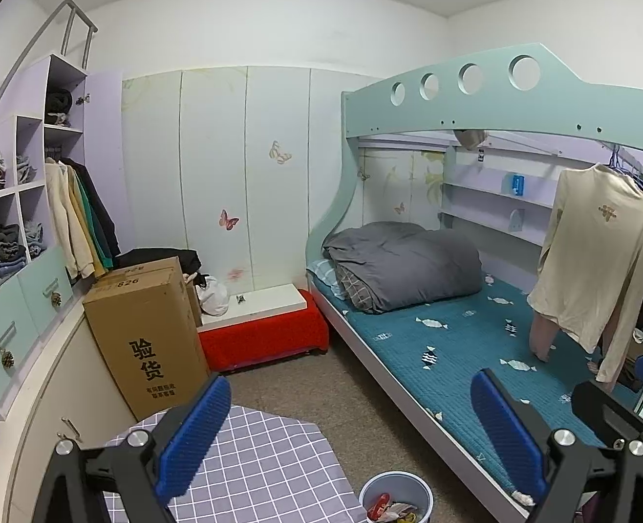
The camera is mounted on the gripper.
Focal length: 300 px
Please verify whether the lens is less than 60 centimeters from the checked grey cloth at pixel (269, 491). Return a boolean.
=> true
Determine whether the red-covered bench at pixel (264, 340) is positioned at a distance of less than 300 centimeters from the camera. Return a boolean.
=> true
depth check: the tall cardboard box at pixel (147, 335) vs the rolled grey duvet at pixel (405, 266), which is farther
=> rolled grey duvet
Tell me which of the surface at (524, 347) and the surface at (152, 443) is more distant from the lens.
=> surface at (524, 347)
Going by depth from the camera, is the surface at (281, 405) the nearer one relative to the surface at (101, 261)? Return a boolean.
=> false
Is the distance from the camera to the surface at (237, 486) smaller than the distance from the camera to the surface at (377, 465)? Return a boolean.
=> true
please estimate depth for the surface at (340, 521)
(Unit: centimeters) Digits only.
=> 35.6
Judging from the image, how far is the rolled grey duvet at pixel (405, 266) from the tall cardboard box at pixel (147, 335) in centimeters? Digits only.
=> 130.0
